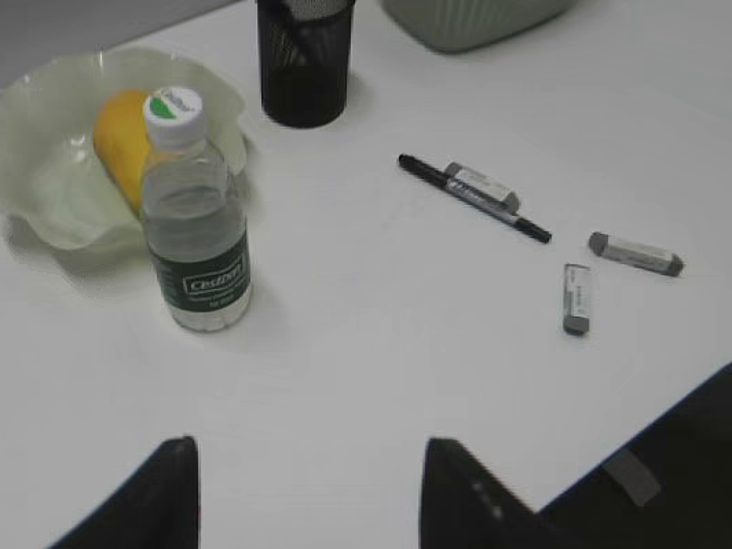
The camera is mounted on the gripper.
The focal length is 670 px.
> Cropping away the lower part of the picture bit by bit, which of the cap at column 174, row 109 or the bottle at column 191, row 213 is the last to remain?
the cap
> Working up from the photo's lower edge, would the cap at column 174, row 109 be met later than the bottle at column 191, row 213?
yes
